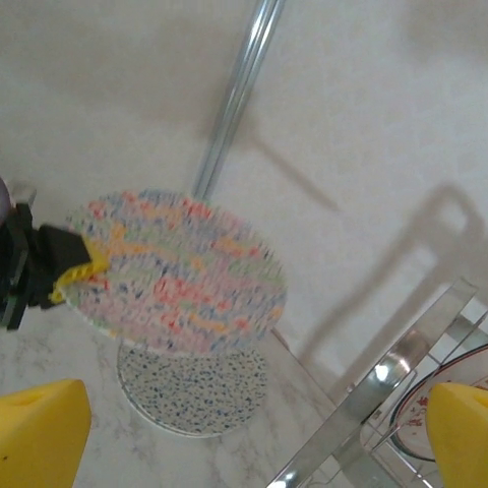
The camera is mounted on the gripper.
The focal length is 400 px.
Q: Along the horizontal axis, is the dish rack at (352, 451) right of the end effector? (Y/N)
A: Y
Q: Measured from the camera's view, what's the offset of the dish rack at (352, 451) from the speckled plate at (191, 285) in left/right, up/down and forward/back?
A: right 13.2 cm, down 9.5 cm, back 16.0 cm
